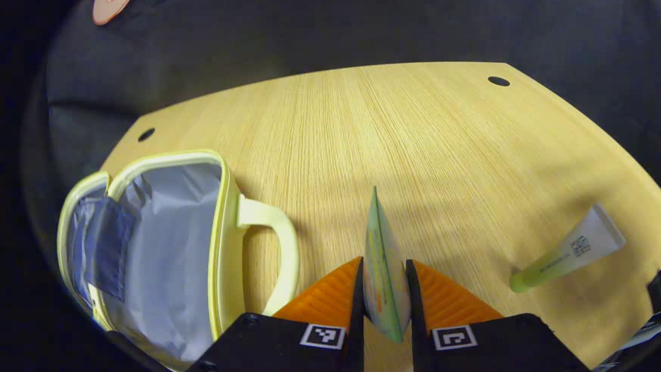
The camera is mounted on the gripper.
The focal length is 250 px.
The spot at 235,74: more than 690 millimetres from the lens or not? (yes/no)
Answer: No.
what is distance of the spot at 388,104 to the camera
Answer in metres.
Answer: Around 0.378 metres.
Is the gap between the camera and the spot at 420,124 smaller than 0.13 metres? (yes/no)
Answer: No.
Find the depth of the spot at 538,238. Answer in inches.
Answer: Around 7.3 inches.
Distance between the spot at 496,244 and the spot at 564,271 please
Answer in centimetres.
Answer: Around 10.4 centimetres.
